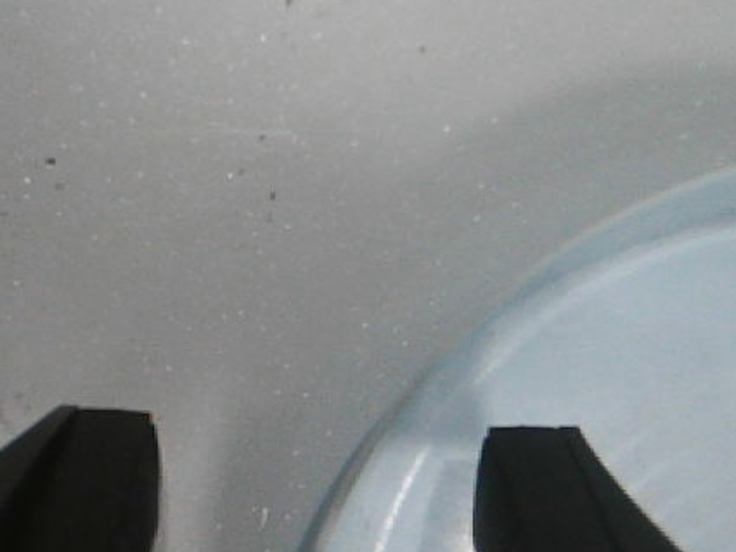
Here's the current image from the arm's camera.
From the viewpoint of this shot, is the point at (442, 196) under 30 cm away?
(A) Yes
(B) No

A

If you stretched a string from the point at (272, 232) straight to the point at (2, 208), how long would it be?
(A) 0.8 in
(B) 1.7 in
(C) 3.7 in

B

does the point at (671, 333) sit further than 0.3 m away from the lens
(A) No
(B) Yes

A

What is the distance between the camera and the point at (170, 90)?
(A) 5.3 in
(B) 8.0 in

A

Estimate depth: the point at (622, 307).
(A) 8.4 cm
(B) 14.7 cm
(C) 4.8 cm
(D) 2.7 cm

B

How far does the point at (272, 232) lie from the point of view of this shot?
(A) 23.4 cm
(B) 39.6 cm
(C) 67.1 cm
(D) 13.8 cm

D

